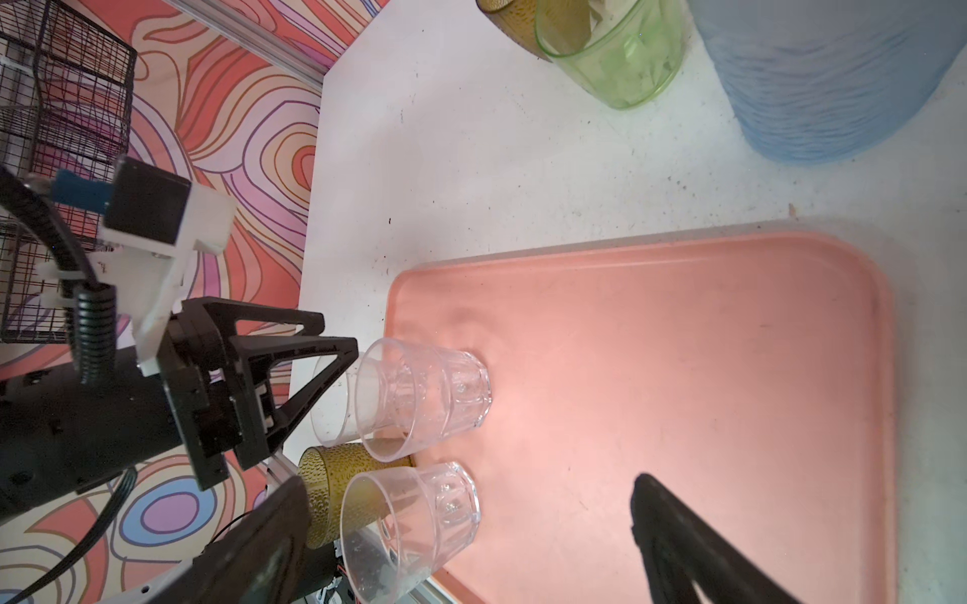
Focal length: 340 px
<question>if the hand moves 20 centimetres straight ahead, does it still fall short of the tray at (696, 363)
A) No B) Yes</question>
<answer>A</answer>
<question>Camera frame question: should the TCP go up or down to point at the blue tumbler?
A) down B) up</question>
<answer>B</answer>
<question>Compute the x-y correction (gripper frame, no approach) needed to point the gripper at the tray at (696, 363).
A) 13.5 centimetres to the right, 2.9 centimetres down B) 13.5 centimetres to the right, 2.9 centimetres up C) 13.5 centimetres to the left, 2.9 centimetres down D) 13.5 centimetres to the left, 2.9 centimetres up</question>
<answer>A</answer>
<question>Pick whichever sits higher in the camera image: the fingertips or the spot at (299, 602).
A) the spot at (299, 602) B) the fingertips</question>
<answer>B</answer>
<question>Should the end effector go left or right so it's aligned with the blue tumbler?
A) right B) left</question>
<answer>A</answer>
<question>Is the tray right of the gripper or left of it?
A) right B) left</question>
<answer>A</answer>
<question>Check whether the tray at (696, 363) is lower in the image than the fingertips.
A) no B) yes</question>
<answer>A</answer>
